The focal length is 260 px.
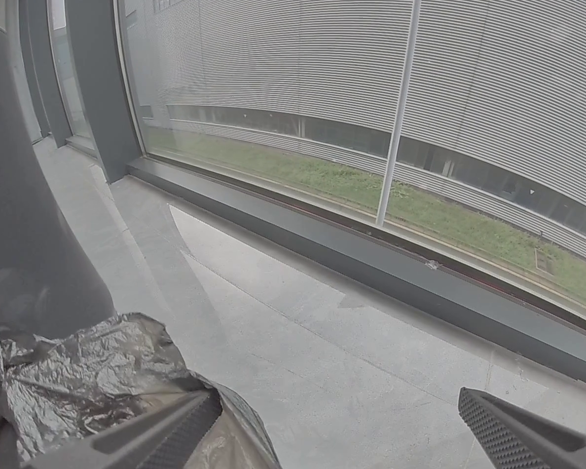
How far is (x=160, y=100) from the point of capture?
25.62 inches

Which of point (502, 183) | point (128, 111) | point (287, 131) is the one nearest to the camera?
point (502, 183)

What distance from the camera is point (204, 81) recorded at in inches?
20.54

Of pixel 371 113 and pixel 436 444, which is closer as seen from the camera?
pixel 436 444

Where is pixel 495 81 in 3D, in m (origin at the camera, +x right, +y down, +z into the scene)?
(0.235, -0.197, 0.228)

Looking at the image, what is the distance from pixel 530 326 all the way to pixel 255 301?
421 millimetres

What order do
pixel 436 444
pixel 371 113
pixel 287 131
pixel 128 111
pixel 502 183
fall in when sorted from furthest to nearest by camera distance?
pixel 128 111 > pixel 287 131 > pixel 371 113 > pixel 502 183 > pixel 436 444

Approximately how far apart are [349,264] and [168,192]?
0.548m

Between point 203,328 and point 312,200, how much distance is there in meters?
0.304

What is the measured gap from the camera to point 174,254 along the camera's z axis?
19.40 inches

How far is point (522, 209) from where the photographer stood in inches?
10.59

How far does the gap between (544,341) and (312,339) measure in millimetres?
338

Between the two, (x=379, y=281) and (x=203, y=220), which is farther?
(x=203, y=220)

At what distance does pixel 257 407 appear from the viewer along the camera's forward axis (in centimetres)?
26.9

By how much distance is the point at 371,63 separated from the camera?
1.042 ft

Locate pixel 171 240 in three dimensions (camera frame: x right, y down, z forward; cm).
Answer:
(-25.8, 0.9, 52.9)

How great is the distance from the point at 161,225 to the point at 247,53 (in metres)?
0.405

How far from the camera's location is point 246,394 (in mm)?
282

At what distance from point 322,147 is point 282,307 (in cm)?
27.5

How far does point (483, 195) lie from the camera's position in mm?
300

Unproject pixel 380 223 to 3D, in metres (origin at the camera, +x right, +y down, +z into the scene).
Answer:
(0.153, -0.021, 0.433)

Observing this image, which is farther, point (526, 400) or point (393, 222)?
point (393, 222)

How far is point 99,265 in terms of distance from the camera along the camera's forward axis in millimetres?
487
